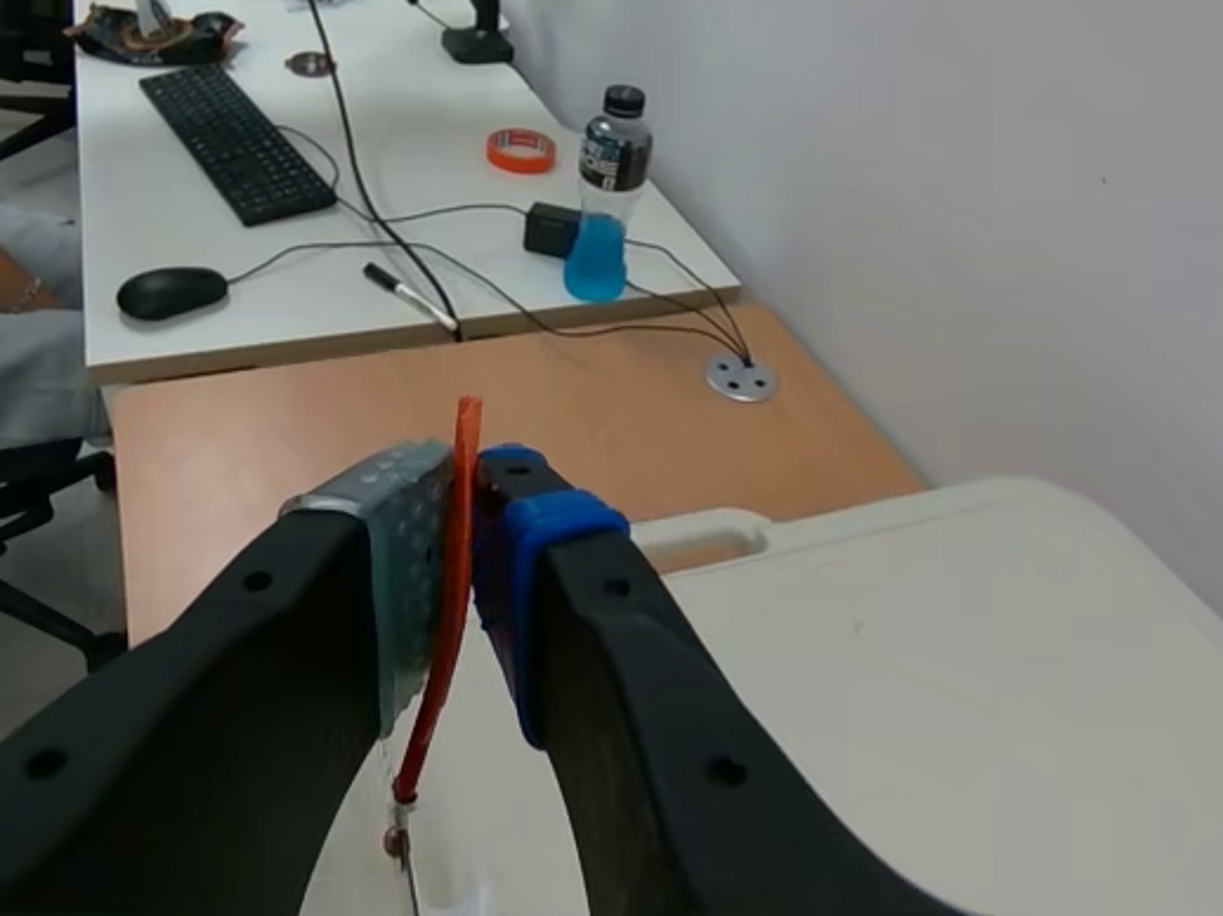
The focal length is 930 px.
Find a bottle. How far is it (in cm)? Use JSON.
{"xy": [617, 142], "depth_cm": 87.8}
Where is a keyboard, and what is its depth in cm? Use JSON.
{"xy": [270, 185], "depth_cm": 105.8}
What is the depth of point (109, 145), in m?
1.11
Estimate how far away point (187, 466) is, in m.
0.77
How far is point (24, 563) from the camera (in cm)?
150.9
